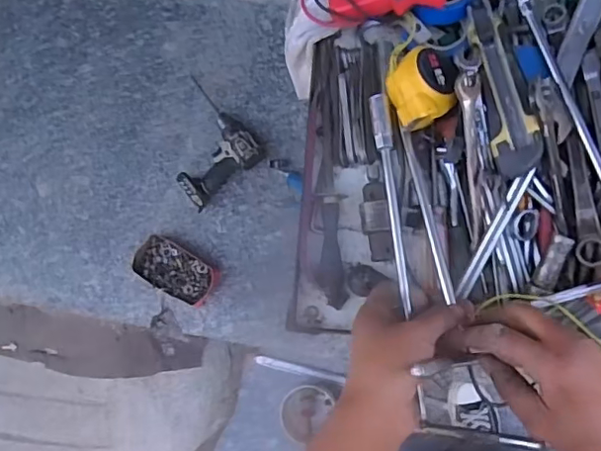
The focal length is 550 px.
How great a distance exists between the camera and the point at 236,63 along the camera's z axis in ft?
4.182

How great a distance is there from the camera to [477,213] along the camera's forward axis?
1.576 ft

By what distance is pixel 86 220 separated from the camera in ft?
4.246

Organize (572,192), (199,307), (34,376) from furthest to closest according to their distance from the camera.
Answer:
1. (34,376)
2. (199,307)
3. (572,192)

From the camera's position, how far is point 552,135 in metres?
0.457

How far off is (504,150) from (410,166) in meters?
0.078

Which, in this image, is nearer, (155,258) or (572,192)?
(572,192)

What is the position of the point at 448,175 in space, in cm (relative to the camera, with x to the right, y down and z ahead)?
(13.4, -4.5, 50.8)

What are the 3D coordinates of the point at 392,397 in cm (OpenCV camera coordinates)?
(6.2, 11.5, 37.5)

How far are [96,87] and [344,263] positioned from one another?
1.029 metres

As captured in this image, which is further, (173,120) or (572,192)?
(173,120)

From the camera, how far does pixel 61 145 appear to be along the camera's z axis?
1.309m

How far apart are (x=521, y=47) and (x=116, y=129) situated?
3.394 feet

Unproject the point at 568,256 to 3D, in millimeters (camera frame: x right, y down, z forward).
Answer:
(222, 26, 464)

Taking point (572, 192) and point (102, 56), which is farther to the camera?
point (102, 56)

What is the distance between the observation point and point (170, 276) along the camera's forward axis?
121.5 cm

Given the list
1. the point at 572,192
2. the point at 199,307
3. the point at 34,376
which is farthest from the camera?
the point at 34,376

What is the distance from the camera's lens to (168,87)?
129.5cm

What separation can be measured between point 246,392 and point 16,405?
57.4cm

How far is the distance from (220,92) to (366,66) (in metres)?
0.817

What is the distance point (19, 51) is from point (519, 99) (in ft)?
4.199

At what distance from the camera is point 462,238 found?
49.9 cm

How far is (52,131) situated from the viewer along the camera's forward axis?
1.315m
